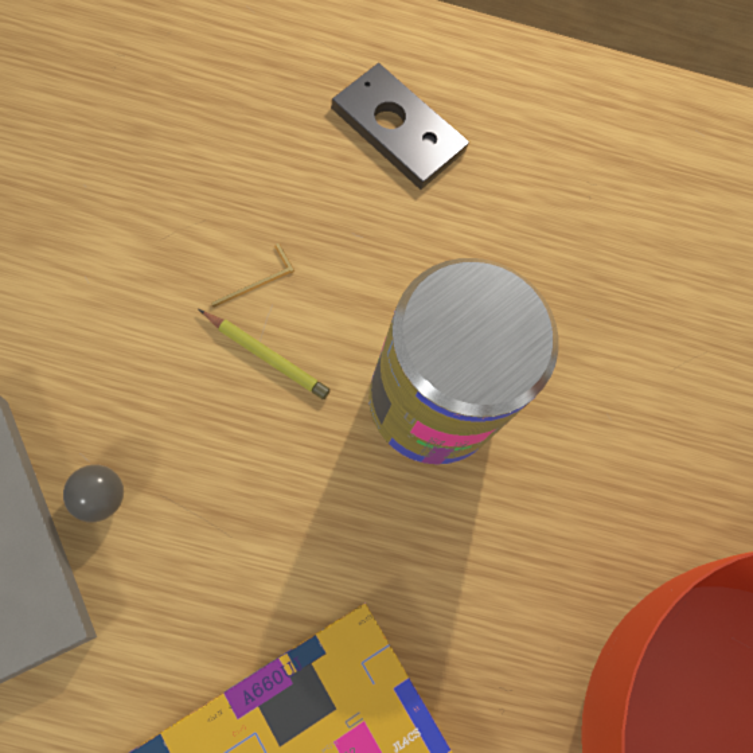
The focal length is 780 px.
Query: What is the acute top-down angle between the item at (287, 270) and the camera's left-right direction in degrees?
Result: 29
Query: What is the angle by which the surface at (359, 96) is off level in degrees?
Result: 0
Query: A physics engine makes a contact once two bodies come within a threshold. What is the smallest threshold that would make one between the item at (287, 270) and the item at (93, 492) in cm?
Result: 10.6
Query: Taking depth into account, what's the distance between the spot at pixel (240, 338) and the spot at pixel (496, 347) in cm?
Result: 16.0
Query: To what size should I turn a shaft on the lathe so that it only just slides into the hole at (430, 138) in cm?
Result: 1.0
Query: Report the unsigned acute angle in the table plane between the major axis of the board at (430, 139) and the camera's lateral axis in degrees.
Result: 44
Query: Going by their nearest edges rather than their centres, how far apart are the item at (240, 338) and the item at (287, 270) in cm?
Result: 0.5
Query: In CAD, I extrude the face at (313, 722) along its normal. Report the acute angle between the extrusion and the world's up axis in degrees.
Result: 0
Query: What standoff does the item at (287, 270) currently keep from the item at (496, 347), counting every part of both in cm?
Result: 7.4
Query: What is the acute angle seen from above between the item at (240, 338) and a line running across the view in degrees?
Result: 33
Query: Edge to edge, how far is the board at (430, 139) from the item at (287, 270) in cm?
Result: 8.9
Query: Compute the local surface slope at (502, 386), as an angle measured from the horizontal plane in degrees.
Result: 0
